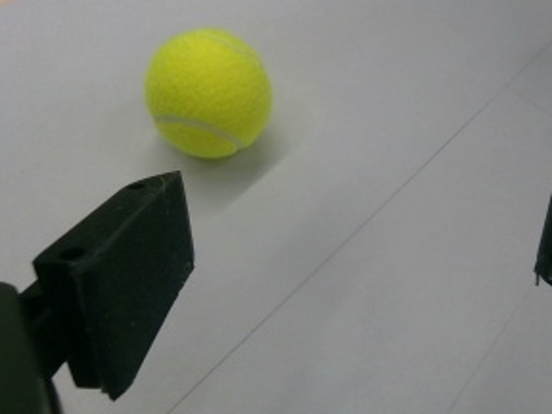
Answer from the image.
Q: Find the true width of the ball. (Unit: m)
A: approximately 0.063 meters
